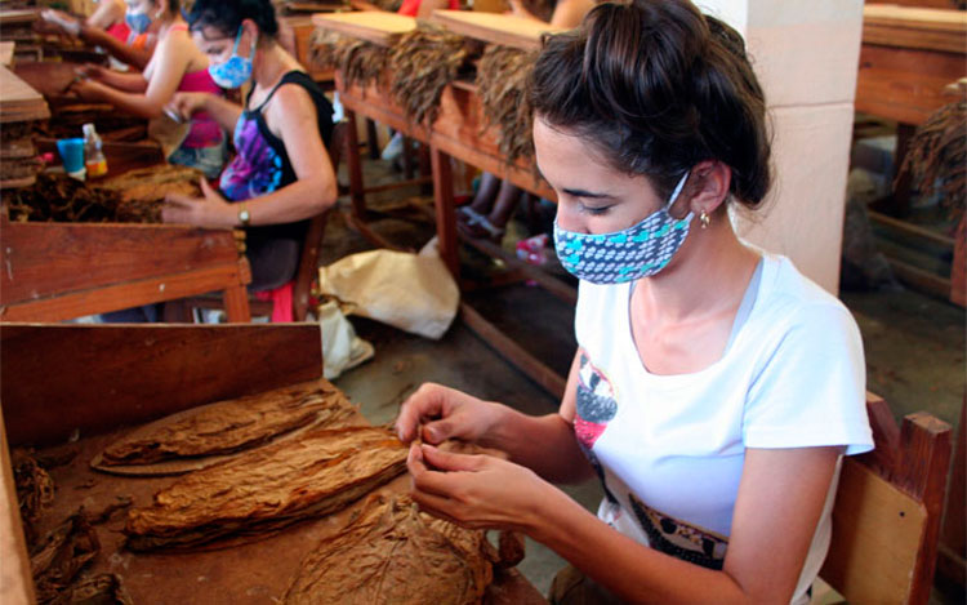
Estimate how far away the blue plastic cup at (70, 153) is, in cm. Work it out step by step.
Edges: (70, 138), (70, 174)
True span ≈ 15.2 cm
Span in pixels = 174 - 138 = 36 px
Focal length ≈ 790 px
Distance = focal length * true span / span in pixels = 790 * 15.2 / 36 = 333.6 cm
